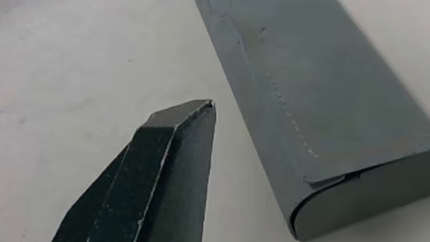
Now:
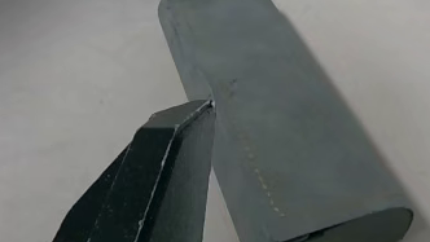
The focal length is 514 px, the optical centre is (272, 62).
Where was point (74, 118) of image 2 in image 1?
[102, 74]
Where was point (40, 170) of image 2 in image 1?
[69, 124]
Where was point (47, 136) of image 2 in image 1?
[75, 92]
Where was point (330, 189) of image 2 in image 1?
[367, 131]
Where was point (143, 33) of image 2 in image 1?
out of view
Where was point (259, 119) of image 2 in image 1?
[290, 65]
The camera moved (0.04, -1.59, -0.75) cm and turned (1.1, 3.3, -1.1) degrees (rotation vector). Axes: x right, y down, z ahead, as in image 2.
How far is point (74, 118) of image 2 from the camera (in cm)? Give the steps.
Same point in image 1: (102, 74)
Lens distortion: small
Without the rotation = (102, 74) rotated by (-1.1, -3.3, 1.1) degrees = (68, 81)
Disparity in y = 81 - 118 = -37 px
Pixels from centre = 81 - 62 = 19 px
Depth = (focal length × move down - pixels from centre × move ahead) / disparity = (514 × (-1.59) - 19 × (-0.75)) / (-37) = (-817.26 - (-14.25)) / (-37) = -803.01 / (-37) = 21.7 cm
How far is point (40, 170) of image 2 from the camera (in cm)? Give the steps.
Same point in image 1: (69, 124)
Lens distortion: small
Without the rotation = (69, 124) rotated by (-1.1, -3.3, 1.1) degrees = (32, 131)
Disparity in y = 131 - 170 = -39 px
Pixels from centre = 131 - 62 = 69 px
Depth = (focal length × move down - pixels from centre × move ahead) / disparity = (514 × (-1.59) - 69 × (-0.75)) / (-39) = (-817.26 - (-51.75)) / (-39) = -765.51 / (-39) = 19.6 cm
